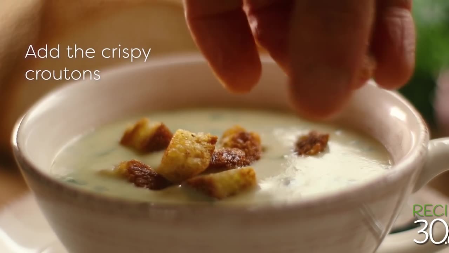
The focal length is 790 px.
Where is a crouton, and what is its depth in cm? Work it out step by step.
Location: (224, 182)
Edge pixels: (187, 185), (255, 179)
Span in the image = sqrt((255 - 187)^2 + (185 - 179)^2) = 68 px
True span ≈ 1.9 cm
Depth = focal length * true span / span in the image = 790 * 1.9 / 68 = 22.1 cm
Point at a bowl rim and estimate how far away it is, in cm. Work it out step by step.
Location: (196, 208)
Edge pixels: (14, 151), (413, 167)
Span in the image = sqrt((413 - 14)^2 + (167 - 151)^2) = 399 px
True span ≈ 10.3 cm
Depth = focal length * true span / span in the image = 790 * 10.3 / 399 = 20.4 cm
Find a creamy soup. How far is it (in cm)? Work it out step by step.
Location: (269, 170)
Edge pixels: (57, 157), (388, 157)
Span in the image = 388 - 57 = 331 px
True span ≈ 11.0 cm
Depth = focal length * true span / span in the image = 790 * 11.0 / 331 = 26.3 cm
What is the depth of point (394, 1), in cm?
22.2
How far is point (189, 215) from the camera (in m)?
0.190
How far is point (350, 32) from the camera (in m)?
0.183
